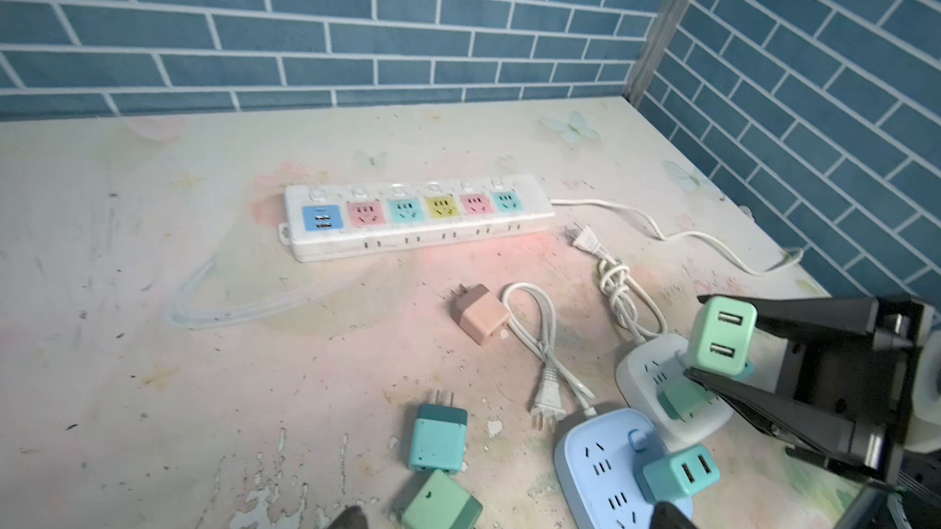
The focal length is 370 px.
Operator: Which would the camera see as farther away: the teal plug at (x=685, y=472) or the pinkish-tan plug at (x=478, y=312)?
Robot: the pinkish-tan plug
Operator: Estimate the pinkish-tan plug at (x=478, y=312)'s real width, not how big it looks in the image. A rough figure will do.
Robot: 2 in
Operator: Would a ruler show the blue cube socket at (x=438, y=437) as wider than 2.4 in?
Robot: no
